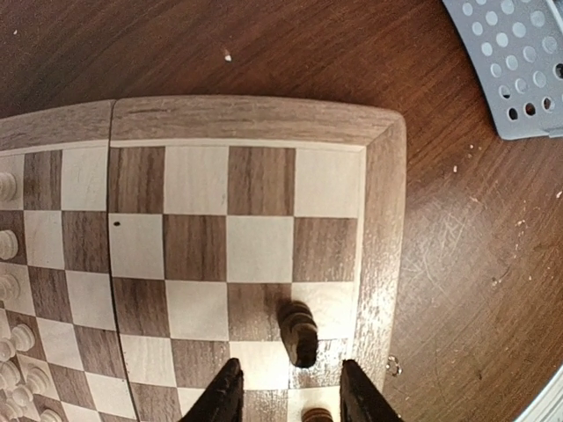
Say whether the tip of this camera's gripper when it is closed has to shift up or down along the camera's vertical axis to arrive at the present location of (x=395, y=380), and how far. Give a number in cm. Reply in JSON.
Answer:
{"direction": "down", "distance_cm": 5.7}

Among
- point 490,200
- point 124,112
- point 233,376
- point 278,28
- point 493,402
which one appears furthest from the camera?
point 493,402

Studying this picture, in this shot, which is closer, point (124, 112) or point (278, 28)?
point (124, 112)

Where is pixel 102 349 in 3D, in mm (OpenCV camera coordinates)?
(-100, 70, 127)

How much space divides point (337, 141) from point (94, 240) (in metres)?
0.12

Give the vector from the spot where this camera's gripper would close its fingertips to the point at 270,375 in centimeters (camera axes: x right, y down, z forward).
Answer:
(-1.1, 2.7, 4.5)

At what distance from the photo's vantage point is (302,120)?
0.13m

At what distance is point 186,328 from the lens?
0.429 ft

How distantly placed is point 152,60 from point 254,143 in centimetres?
8.7

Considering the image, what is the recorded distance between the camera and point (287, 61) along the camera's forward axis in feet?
0.49

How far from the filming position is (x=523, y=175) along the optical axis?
6.76 inches

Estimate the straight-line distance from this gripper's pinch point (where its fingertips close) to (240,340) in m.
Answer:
0.05

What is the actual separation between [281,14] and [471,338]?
0.25 meters

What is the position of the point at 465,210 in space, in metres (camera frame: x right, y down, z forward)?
(0.114, -0.006, 0.168)

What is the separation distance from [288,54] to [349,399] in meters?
0.17

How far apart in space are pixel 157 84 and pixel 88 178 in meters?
0.07

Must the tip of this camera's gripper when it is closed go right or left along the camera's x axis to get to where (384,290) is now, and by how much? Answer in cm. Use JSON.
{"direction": "right", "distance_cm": 4.7}

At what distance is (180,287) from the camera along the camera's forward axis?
0.13 meters

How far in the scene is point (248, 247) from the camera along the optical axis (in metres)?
0.13

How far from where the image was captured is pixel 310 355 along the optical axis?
0.10 metres

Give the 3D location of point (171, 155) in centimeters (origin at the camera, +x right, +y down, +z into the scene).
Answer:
(-5.3, -2.9, 12.3)

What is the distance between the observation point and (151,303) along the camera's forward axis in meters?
0.13

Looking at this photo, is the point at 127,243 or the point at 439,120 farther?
the point at 439,120

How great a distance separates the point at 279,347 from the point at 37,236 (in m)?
0.14

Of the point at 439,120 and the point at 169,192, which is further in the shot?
the point at 439,120

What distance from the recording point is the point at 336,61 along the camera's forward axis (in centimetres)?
15.2

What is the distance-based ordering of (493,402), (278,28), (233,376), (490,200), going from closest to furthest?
(233,376) → (278,28) → (490,200) → (493,402)
